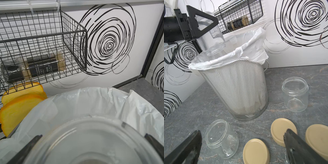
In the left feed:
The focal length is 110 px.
What side-to-side motion aligns the claw with the bottle @ (x=33, y=67) (centimeters)?
left: 10.8 centimetres

how far till the fingertips are even with the bottle @ (x=33, y=67)
(Unit: centimeters)
12.8 centimetres

In the gripper's frame, what's the up/down move from the current aim to the bottle @ (x=33, y=67) (centimeters)?
up: 0.7 centimetres

